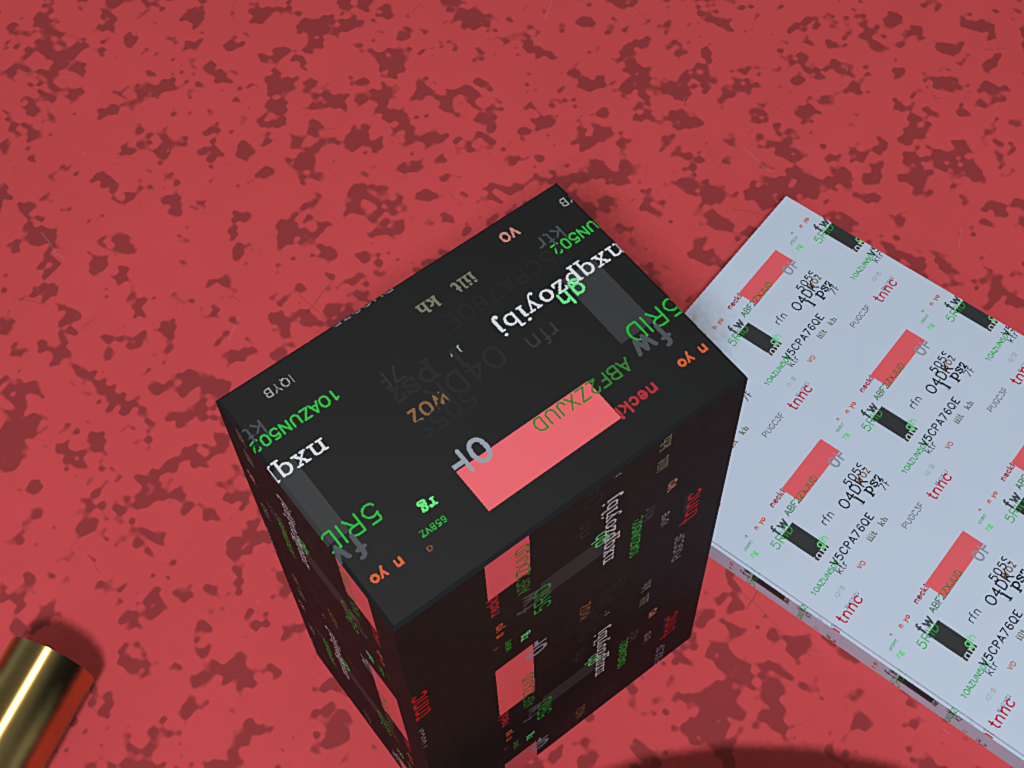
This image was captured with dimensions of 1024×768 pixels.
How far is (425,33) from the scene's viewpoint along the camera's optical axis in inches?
23.05

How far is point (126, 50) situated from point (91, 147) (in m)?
0.047

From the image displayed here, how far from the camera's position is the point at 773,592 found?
18.31 inches

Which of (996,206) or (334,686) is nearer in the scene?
(334,686)

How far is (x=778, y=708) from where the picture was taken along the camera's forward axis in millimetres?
454

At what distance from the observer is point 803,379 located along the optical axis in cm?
49.6

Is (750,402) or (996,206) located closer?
(750,402)

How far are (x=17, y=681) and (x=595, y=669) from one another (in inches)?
6.45

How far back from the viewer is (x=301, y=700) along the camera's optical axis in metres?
0.458

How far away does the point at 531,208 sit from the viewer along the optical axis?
1.141 feet

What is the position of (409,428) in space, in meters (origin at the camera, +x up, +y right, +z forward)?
(-0.009, -0.021, 0.321)

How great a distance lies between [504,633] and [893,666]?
0.156m

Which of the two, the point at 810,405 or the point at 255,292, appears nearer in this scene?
the point at 810,405

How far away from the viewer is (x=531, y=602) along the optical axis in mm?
341

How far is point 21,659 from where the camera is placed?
439 mm

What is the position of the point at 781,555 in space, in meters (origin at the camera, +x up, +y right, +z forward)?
(-0.052, 0.082, 0.467)

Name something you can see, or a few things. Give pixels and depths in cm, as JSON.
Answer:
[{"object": "box", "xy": [495, 486], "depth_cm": 31.4}]

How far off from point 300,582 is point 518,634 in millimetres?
66
